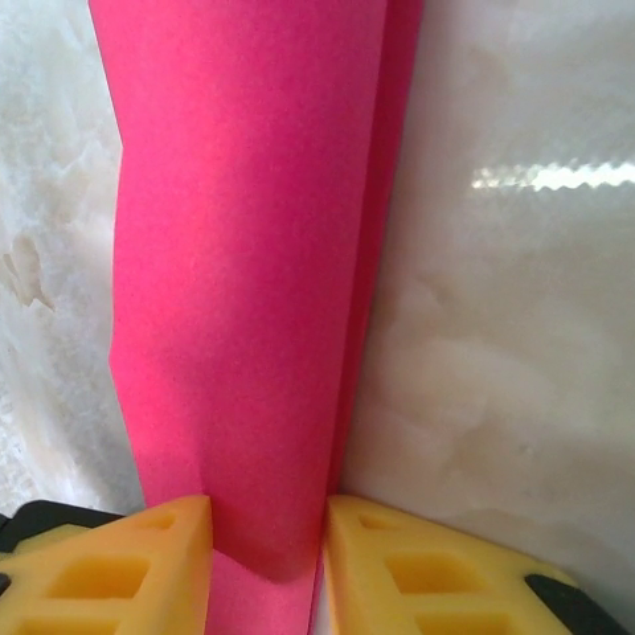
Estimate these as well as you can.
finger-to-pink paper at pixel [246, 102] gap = 6.9 cm
